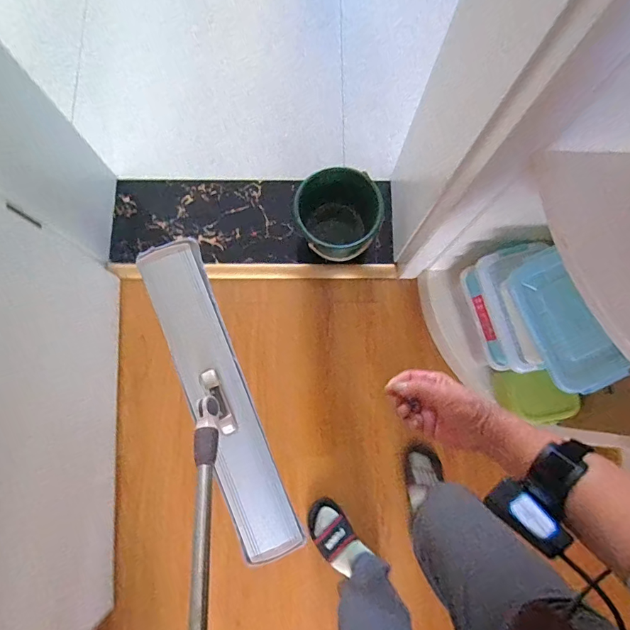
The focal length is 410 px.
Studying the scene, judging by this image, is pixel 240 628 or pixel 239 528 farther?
pixel 240 628

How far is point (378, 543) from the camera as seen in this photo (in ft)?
3.266

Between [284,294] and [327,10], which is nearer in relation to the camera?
[284,294]

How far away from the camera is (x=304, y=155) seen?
1220 mm

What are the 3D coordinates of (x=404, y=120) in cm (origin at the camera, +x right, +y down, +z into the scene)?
(26.1, -57.1, 120.4)

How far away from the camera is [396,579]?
0.964 m

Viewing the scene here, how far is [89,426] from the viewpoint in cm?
94.4

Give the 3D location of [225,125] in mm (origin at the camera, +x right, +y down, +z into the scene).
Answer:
(-269, -567, 1233)

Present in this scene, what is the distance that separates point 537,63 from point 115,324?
101.6cm

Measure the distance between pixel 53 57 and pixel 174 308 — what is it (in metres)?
1.054

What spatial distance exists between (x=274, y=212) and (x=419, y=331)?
0.520 meters

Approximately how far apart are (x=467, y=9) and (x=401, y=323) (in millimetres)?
695

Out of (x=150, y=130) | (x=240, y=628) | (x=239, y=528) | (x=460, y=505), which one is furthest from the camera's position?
(x=150, y=130)

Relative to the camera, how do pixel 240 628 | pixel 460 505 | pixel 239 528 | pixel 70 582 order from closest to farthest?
pixel 460 505
pixel 239 528
pixel 70 582
pixel 240 628

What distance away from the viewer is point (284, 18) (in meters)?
1.289

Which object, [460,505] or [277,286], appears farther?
[277,286]

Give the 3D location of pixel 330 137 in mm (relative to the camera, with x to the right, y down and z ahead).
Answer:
(45, -520, 1208)

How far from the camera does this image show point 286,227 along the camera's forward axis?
1.149m

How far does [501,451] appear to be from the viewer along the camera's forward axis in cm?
41.6

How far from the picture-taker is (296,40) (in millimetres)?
1262

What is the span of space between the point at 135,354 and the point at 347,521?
68.5cm

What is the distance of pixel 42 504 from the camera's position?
0.816m

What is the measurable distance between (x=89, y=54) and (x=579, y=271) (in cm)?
140.4
